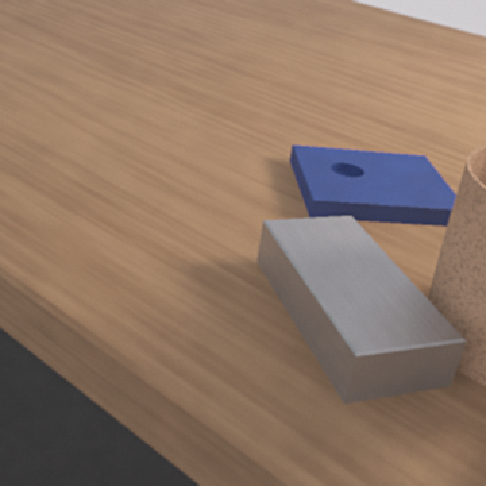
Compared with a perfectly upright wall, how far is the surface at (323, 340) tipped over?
Around 0°.
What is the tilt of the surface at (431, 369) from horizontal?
Around 90°.
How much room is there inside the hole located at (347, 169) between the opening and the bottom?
Around 0.5 centimetres.
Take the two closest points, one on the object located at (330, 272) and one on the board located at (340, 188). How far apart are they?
Around 3.5 centimetres.
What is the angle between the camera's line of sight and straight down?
Around 60°.
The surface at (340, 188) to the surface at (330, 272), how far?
Around 10.1 centimetres.
